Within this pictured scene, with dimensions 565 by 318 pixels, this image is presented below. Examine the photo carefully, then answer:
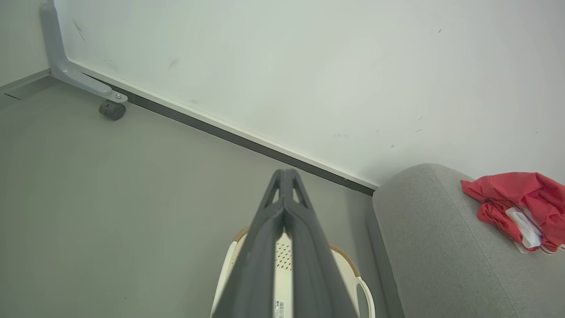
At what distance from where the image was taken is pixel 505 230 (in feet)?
1.46

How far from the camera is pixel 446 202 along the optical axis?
531 mm

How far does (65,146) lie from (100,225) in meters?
0.24

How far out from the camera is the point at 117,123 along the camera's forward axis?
0.60m

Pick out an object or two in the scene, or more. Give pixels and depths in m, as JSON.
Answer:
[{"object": "seat", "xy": [432, 247], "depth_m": 0.497}, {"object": "basket", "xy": [362, 287], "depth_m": 0.447}]

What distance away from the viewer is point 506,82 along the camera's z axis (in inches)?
22.92

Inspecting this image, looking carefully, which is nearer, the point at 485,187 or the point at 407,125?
the point at 485,187

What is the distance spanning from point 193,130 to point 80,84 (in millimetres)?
314

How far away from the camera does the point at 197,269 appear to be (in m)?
0.47

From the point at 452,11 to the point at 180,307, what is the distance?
0.90m

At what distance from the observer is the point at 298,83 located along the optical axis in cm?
61.8

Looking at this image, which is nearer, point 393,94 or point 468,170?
point 393,94

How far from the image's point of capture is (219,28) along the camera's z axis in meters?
0.53

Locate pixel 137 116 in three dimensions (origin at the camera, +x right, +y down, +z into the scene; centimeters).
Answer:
(-45.7, -15.9, 64.8)

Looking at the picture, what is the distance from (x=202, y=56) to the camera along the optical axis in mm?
578

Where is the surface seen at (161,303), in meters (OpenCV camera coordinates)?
(-0.238, 0.263, 0.400)

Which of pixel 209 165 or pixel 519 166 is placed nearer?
pixel 209 165

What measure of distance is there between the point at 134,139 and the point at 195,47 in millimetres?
309
